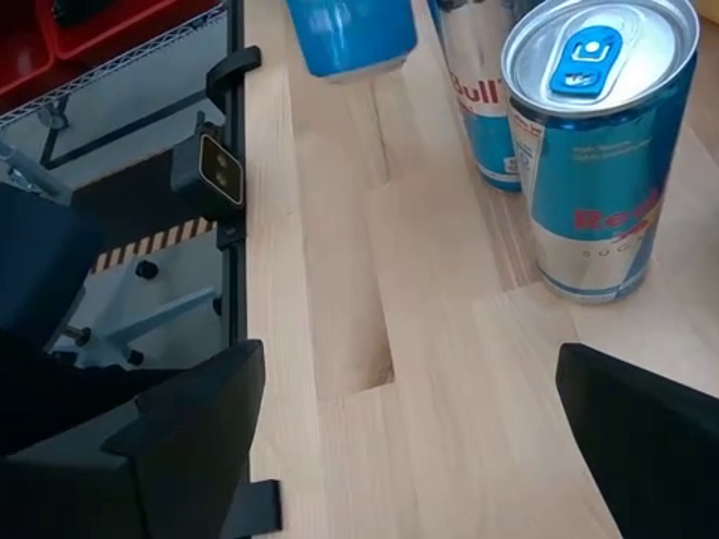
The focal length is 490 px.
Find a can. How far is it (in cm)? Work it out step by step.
Pixel: (599, 54)
Endpoints: (516, 151), (673, 151)
Size in pixels = 673 - 516 = 157 px
Physical size ≈ 4.8 cm
Distance = focal length × physical size / size in pixels = 490 × 4.8 / 157 = 15.0 cm
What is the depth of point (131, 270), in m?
1.528
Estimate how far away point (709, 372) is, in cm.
20.6
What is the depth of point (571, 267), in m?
0.210
